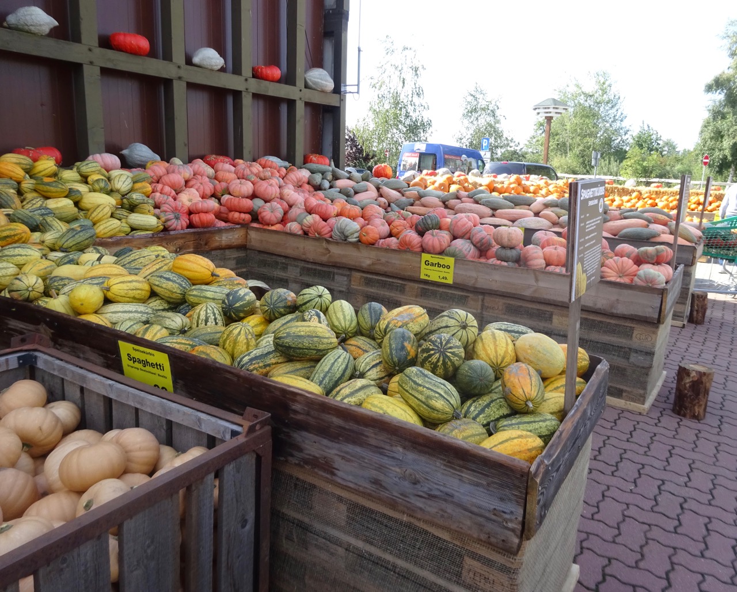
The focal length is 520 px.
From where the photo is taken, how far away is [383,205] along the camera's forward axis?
6.91 meters

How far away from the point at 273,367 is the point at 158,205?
3813 mm

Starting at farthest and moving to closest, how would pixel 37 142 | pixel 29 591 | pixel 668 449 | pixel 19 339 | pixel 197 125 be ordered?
pixel 197 125 → pixel 37 142 → pixel 668 449 → pixel 19 339 → pixel 29 591

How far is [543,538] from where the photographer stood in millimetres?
1644

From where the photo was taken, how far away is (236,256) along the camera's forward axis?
5.73 meters

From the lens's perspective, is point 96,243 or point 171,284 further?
point 96,243

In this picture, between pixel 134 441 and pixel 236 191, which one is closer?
pixel 134 441

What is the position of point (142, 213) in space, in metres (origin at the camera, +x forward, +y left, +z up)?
(5.13, 2.22, 0.81)

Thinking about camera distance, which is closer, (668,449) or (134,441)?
(134,441)

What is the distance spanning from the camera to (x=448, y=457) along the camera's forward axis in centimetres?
145

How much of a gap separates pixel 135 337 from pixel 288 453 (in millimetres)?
833

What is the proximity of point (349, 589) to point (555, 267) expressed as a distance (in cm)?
366

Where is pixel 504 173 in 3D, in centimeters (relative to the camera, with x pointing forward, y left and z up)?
(2008, -520, 471)

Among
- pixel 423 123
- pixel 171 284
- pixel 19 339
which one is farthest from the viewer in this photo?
pixel 423 123

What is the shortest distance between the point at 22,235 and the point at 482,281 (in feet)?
11.8

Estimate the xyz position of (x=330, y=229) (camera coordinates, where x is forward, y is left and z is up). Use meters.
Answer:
(5.56, 0.41, 0.70)

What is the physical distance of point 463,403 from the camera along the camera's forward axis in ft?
6.84

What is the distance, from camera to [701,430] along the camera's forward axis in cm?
428

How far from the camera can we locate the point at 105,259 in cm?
337

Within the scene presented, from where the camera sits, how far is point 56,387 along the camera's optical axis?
2.11 meters

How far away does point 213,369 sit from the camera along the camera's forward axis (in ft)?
6.16

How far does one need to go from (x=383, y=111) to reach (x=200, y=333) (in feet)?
102

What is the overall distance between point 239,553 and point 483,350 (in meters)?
1.22
